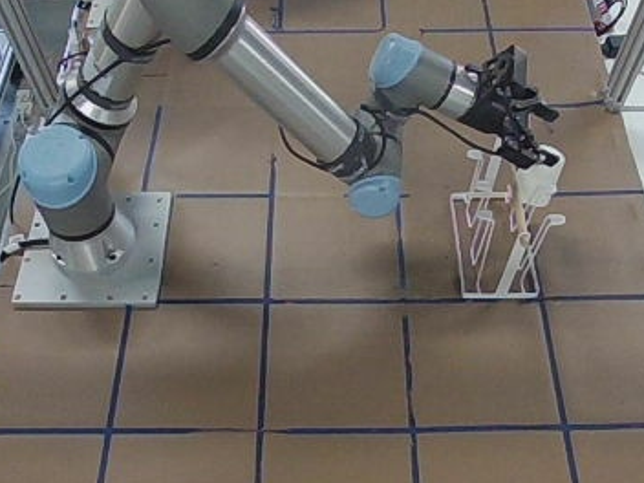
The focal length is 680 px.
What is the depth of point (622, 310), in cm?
116.3
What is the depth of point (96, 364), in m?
1.122
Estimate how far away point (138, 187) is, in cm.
130.3
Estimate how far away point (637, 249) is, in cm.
122.6
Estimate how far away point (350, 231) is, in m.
1.257
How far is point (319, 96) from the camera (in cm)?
88.7
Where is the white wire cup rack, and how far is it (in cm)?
(494, 260), 120.7 cm
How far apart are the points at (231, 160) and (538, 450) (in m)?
0.802
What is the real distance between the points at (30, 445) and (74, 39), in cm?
94.2
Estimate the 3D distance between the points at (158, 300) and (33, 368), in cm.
23.1
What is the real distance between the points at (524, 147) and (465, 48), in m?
0.606
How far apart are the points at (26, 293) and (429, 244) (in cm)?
72.0
